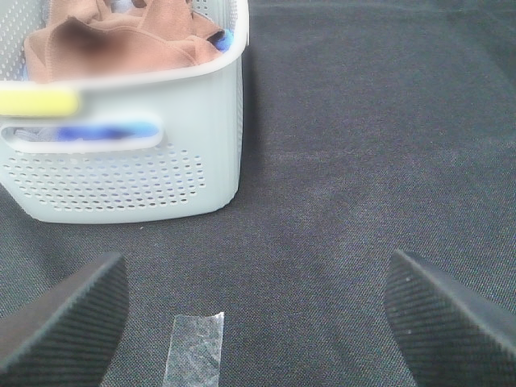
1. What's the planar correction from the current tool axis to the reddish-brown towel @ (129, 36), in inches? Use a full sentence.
To point right at the reddish-brown towel @ (129, 36), I need to shift 5.4 in left and 2.3 in up.
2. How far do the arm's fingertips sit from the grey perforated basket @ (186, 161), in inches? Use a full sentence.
Measured from the fingertips, the grey perforated basket @ (186, 161) is 9.7 in away.
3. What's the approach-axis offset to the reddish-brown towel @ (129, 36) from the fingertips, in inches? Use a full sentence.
The reddish-brown towel @ (129, 36) lies ahead of the gripper tips, along the gripper axis, by 14.9 in.
